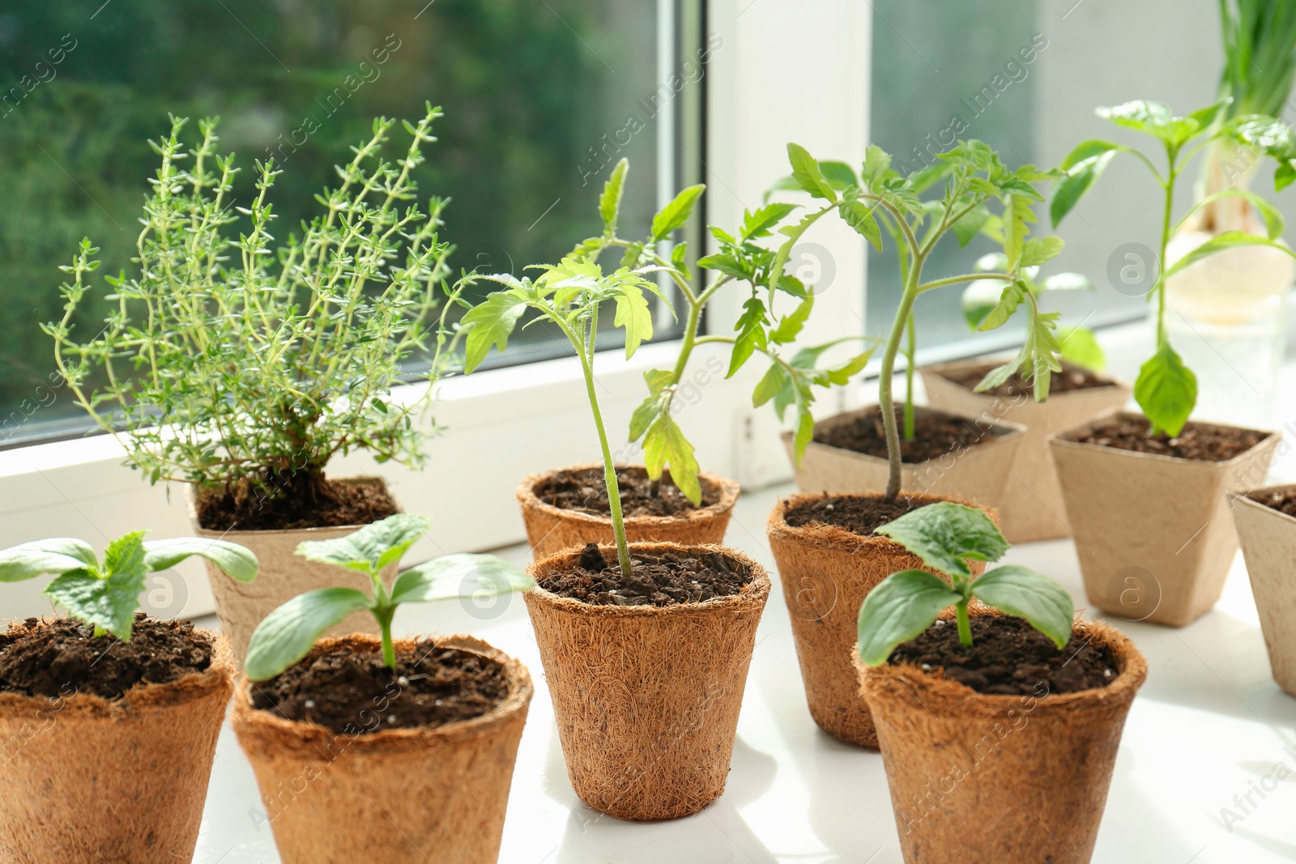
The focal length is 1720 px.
**Tell me the actual length of the square peat pot at [915, 478].
1) 87 millimetres
2) 43 millimetres
3) 21 millimetres**
1) 87 millimetres

**Is the breadth of the thyme plant at [262, 323] smaller than 90 millimetres?
1) Yes
2) No**
2) No

**how far is the brown fiber pot at [645, 691] from the brown pot rim at [384, 740] in real life
1) 105 millimetres
2) 73 millimetres
3) 151 millimetres
4) 50 millimetres**
1) 105 millimetres

**how long is the brown fiber pot at [645, 691]
1) 86 millimetres
2) 39 millimetres
3) 188 millimetres
4) 410 millimetres**
1) 86 millimetres

**How long is the potted seedling at [891, 436] please?
1) 315 millimetres
2) 210 millimetres**
2) 210 millimetres

